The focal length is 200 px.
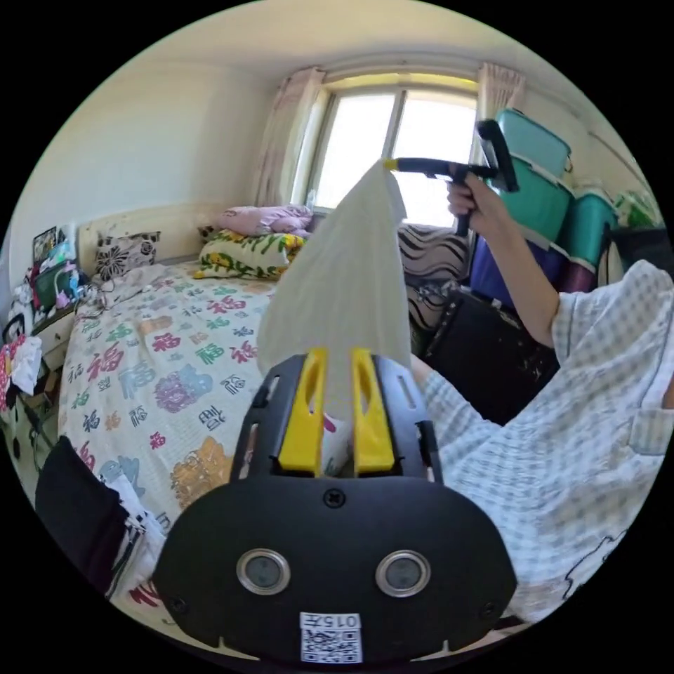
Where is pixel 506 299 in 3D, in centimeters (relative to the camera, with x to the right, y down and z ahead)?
(70.1, -19.0, 64.2)

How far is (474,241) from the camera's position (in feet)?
2.999

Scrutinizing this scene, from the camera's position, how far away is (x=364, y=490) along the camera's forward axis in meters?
0.048

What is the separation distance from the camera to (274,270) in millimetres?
1398

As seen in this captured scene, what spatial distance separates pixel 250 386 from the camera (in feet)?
1.953

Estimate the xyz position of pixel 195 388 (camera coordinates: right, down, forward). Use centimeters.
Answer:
(-46.8, 14.2, 52.8)

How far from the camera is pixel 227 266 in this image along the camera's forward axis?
4.541 feet

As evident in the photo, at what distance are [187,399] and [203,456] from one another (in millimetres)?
207

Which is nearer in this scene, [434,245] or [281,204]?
[434,245]

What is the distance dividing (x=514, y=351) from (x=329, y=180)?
221.3 centimetres

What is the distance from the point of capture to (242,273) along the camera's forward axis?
142.2 centimetres

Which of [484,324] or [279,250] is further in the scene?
[279,250]

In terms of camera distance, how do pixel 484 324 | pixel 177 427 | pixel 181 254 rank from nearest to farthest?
pixel 177 427, pixel 484 324, pixel 181 254

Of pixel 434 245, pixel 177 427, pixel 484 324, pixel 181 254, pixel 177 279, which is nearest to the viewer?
pixel 177 427

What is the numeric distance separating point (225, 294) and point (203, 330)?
17.27 inches

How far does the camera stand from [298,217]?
1492mm

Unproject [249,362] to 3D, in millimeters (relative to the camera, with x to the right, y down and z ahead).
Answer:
(-335, 67, 683)

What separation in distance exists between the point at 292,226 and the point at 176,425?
153.8 centimetres

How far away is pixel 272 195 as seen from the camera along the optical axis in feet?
5.561

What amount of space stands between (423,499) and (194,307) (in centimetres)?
124.6

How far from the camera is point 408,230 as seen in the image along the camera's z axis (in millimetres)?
1109

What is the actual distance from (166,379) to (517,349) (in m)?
1.308

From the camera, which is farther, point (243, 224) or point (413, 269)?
point (243, 224)
